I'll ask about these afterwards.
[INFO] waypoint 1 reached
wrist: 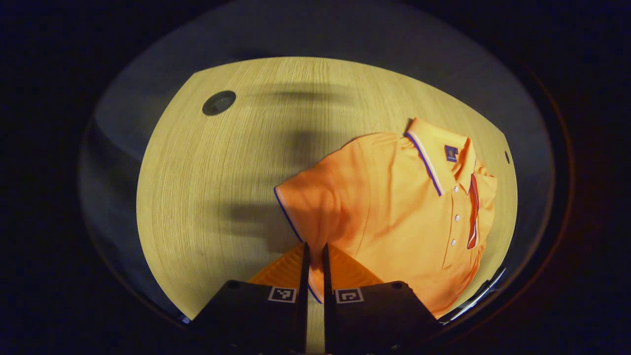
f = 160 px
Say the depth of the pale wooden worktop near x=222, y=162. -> About 17.0cm
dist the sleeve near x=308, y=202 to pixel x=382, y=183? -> About 8.9cm
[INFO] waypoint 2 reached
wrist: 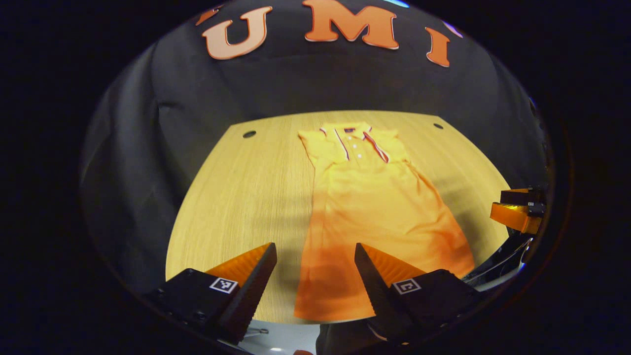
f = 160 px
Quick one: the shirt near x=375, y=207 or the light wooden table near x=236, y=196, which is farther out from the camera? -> The light wooden table
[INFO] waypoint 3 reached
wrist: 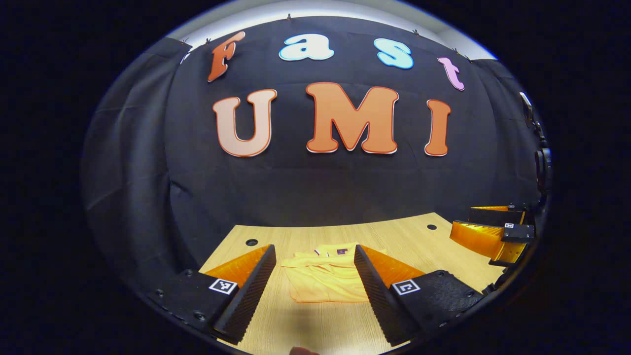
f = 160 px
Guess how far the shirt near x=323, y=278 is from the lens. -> About 39.7cm
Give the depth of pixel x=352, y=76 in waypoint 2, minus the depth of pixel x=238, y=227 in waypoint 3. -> -24.9cm
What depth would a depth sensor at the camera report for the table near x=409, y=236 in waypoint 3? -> About 57.4cm
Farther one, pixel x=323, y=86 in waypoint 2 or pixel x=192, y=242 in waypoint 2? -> Pixel x=323, y=86 in waypoint 2
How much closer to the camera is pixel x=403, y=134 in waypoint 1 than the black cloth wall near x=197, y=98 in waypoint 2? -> 26.1cm
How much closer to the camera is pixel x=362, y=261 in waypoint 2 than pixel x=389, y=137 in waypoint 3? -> 44.5cm
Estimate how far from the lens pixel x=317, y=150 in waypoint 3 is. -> About 58.8cm
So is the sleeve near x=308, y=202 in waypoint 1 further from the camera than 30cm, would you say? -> Nope
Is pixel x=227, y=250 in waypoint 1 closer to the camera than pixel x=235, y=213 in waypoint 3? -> Yep
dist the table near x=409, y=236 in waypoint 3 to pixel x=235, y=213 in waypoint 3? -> About 81.3cm
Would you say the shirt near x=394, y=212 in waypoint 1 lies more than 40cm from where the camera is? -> Nope
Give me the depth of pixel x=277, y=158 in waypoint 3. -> About 59.5cm
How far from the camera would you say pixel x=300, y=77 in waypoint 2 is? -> About 47.9cm
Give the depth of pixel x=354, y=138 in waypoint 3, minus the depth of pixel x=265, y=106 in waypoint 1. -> 38.1cm
